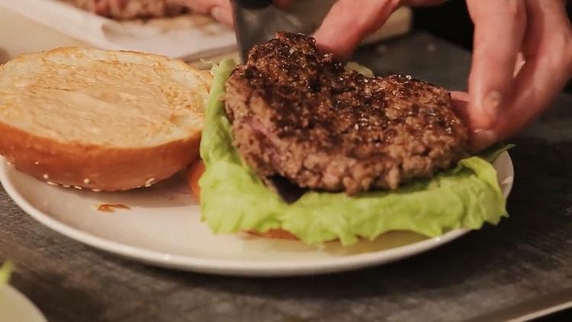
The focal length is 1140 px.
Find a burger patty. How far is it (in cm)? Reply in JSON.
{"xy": [336, 120], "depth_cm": 52.5}
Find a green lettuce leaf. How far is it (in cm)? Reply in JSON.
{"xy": [336, 209], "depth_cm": 49.6}
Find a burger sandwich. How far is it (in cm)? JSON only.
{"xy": [335, 152], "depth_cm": 49.9}
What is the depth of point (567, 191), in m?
0.608
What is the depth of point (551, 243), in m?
0.555
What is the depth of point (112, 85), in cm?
60.7
